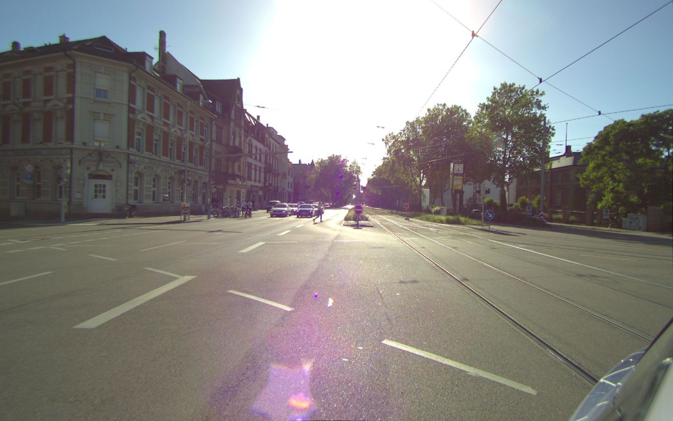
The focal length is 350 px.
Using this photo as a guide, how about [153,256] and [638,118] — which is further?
[638,118]

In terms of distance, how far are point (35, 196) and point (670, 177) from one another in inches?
2360

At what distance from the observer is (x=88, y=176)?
2508 centimetres

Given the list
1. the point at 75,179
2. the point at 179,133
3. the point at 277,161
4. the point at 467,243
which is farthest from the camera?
the point at 277,161

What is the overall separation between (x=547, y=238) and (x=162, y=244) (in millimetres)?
17176

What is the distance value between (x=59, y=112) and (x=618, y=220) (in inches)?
2204

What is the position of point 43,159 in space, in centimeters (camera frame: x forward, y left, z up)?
(2565, 2125, 336)

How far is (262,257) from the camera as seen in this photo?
8938mm

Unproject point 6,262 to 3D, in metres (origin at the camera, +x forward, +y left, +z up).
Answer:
(7.75, 7.25, -1.19)

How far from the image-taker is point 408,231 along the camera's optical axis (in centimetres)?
1872

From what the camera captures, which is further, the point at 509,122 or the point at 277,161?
the point at 277,161

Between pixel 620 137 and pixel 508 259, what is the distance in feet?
125

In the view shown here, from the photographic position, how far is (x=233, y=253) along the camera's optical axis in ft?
31.0

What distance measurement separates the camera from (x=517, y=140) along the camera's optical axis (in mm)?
42073

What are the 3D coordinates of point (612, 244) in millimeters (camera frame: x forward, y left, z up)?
(15156, -12218, -1604)

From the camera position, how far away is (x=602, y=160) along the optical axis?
1613 inches

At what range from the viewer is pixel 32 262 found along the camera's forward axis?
7.68 metres

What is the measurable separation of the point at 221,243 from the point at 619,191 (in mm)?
46660

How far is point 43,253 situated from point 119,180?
18.9 metres

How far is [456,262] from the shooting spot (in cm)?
910

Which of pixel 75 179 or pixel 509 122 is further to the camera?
pixel 509 122

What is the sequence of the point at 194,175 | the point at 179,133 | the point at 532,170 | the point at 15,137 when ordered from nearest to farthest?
the point at 15,137
the point at 179,133
the point at 194,175
the point at 532,170

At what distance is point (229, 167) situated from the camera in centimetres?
4626
